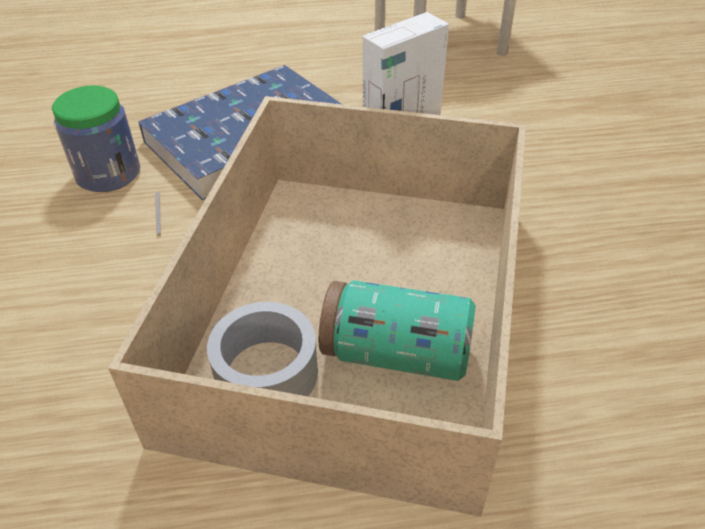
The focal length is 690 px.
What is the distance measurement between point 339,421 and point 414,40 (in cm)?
44.8

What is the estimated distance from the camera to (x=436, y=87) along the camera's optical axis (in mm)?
827

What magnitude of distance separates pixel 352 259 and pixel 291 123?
0.595 ft

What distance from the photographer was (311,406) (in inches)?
19.79

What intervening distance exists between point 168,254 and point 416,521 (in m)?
0.414

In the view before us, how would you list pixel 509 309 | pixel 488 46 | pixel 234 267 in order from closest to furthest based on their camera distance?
pixel 509 309 → pixel 234 267 → pixel 488 46

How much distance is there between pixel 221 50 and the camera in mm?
1132

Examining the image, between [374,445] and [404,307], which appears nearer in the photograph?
[374,445]

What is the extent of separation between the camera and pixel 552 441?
24.14 inches

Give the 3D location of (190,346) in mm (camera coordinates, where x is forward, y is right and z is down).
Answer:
(670, -158, 80)

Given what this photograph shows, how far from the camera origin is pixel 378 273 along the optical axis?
0.760 m

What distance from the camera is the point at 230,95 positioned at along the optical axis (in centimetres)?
96.8

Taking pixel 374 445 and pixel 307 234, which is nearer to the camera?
pixel 374 445

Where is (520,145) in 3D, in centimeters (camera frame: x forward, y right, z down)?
(72.9, 17.8, -12.7)

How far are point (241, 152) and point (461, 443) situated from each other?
397mm

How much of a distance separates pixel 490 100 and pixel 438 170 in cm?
25.7

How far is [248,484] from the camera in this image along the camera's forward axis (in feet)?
1.928

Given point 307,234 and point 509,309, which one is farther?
point 307,234

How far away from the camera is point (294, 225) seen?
819mm

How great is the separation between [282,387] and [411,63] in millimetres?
399

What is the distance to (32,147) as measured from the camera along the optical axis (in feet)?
3.096

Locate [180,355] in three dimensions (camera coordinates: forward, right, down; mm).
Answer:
(648, -163, 86)

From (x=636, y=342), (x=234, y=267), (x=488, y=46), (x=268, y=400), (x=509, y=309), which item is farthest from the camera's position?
(x=488, y=46)
